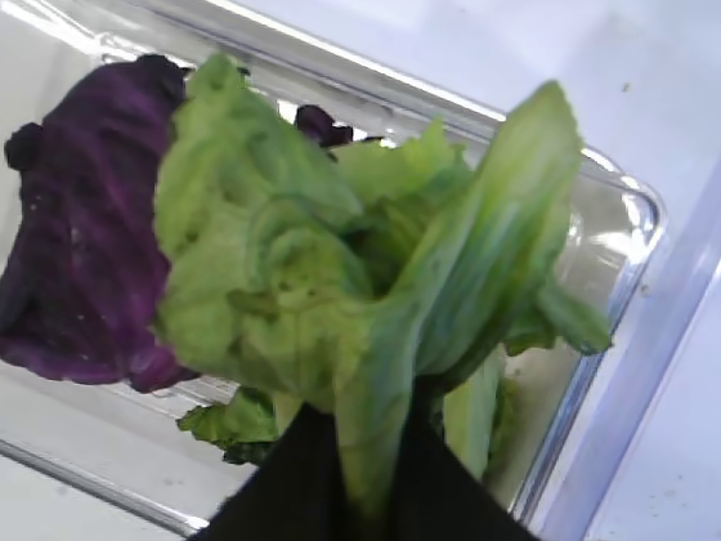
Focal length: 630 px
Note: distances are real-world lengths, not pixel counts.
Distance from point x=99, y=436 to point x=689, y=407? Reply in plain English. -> In the real scene, point x=689, y=407 and point x=99, y=436 are separated by 21 cm, point to point.
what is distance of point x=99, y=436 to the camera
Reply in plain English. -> Point x=99, y=436 is at a depth of 24 cm.
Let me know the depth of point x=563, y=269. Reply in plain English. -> The estimated depth of point x=563, y=269 from the camera is 21 cm.
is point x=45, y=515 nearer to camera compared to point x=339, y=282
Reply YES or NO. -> NO
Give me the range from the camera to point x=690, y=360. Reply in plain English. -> Relative to the camera, point x=690, y=360 sits at a depth of 21 cm.
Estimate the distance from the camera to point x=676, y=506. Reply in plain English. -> Looking through the camera, point x=676, y=506 is about 22 cm away.
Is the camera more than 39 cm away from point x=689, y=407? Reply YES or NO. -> NO
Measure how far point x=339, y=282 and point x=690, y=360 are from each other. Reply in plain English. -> Point x=339, y=282 and point x=690, y=360 sit about 17 cm from each other.
